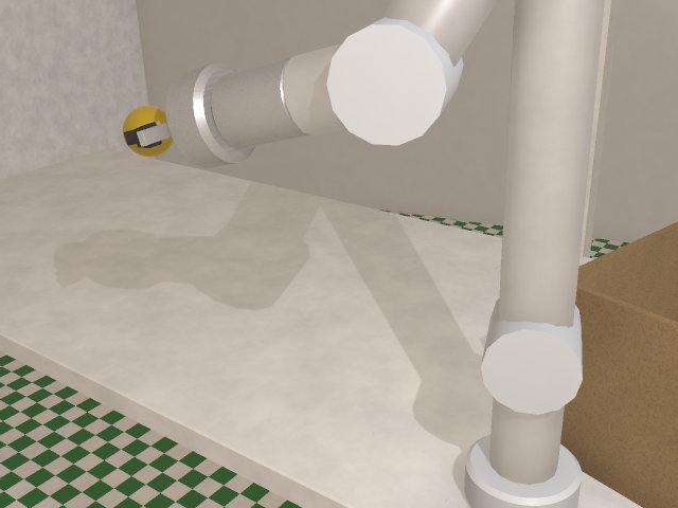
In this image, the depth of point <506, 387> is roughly 22 inches.
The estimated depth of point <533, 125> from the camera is 19 inches.
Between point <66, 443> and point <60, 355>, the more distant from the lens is point <66, 443>.
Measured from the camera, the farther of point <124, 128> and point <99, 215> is point <99, 215>.
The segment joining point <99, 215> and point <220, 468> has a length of 37 inches.
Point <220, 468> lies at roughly 78 inches from the camera.
